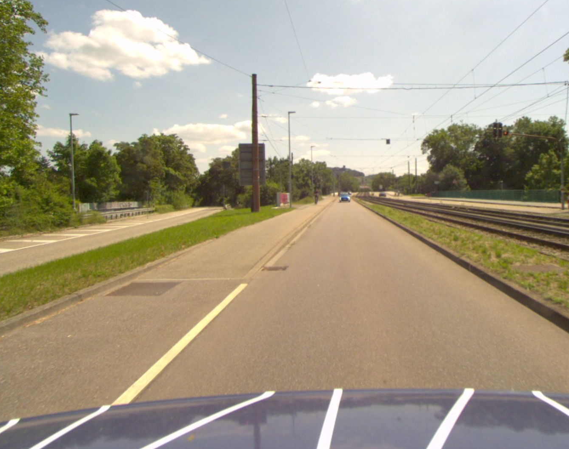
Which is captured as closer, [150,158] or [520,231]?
[520,231]

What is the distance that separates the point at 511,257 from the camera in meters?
7.43

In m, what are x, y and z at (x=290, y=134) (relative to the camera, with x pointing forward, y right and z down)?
(34.08, 0.81, -7.97)

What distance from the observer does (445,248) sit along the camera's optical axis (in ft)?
29.4

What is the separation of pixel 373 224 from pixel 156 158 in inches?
1759

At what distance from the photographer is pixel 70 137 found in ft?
124

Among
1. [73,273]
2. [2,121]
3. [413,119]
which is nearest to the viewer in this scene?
[73,273]

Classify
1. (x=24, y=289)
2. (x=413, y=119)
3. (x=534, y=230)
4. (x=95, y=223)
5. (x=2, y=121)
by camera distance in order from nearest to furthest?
1. (x=24, y=289)
2. (x=534, y=230)
3. (x=2, y=121)
4. (x=413, y=119)
5. (x=95, y=223)

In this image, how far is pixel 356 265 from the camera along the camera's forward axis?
8750mm

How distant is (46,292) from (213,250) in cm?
455

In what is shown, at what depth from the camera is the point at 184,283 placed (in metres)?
7.80

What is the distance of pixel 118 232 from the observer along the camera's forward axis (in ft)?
79.1

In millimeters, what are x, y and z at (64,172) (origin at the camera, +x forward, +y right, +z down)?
(37160, -18894, -4732)

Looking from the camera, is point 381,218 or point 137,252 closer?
point 137,252

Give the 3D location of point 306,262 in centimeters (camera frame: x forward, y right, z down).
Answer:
(933, 60, 90)

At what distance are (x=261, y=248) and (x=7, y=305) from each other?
19.6 feet

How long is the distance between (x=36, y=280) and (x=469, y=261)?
837 centimetres

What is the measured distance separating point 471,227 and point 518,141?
6987 cm

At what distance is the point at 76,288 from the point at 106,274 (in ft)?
3.50

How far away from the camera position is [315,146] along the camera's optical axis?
5900cm

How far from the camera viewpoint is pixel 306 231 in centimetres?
1662

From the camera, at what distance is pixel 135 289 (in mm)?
7611

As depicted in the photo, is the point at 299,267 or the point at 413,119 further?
the point at 413,119
